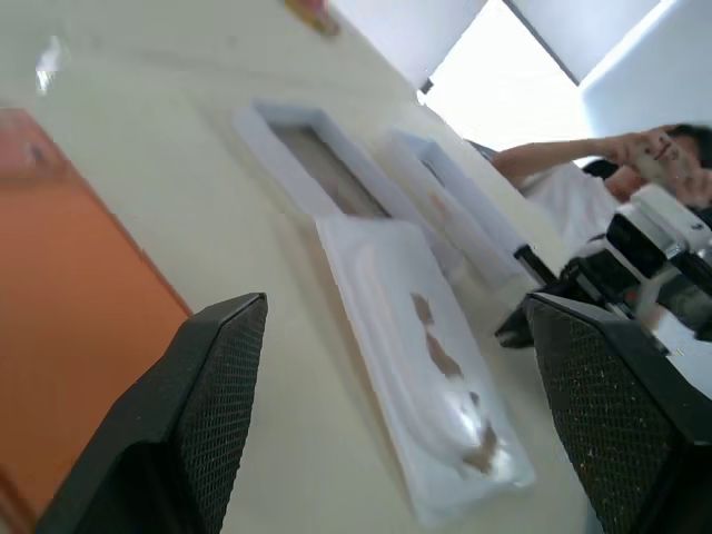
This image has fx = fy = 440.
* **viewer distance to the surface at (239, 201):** 10.0 inches.
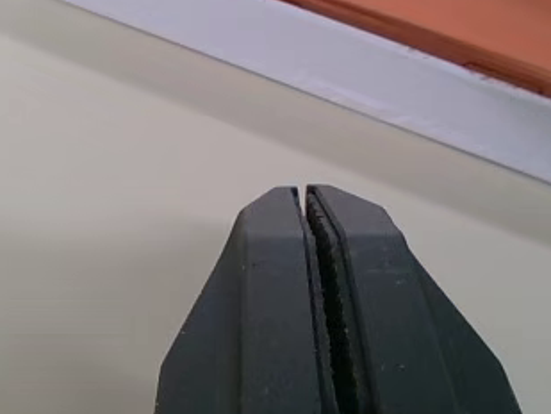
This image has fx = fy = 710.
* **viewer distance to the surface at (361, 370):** 2.5 inches.
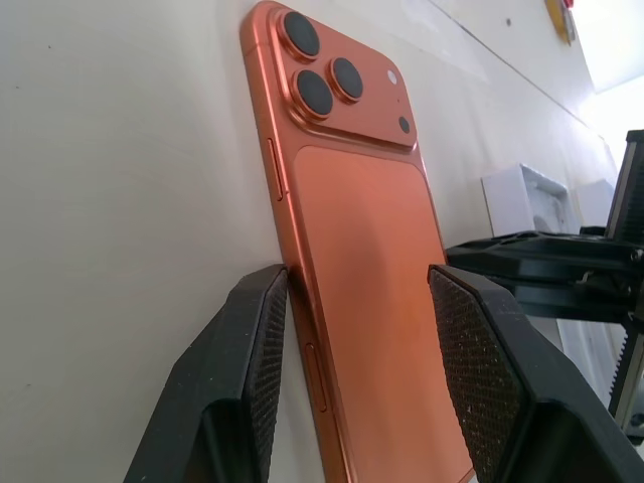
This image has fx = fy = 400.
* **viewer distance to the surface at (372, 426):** 4.1 inches.
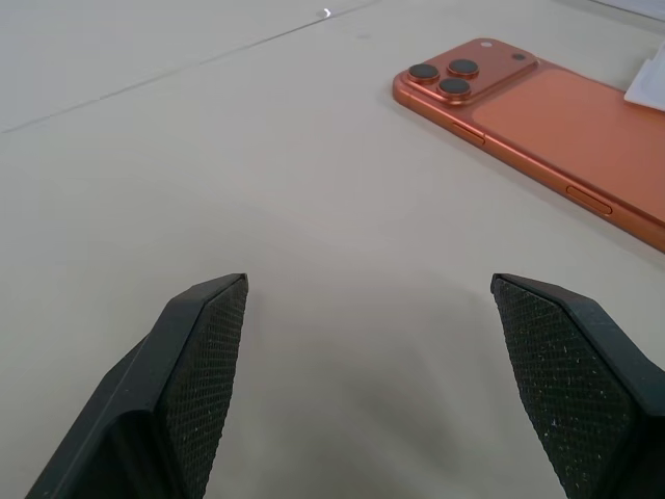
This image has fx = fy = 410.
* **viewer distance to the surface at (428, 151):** 7.2 inches.
